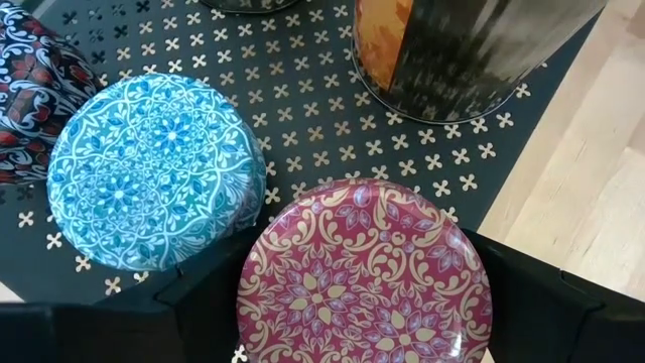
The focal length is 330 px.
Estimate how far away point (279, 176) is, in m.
0.134
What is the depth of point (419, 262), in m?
0.076
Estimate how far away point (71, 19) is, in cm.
15.1
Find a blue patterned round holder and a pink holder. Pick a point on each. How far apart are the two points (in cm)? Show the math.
Blue patterned round holder: pixel (157, 177), depth: about 9.0 cm
Pink holder: pixel (364, 290), depth: about 7.8 cm
Difference across the image: about 6.2 cm
Depth difference = 9.0 - 7.8 = 1.2 cm
Distance = sqrt(difference across the image^2 + depth difference^2) = sqrt(6.2^2 + 1.2^2) = 6.3 cm
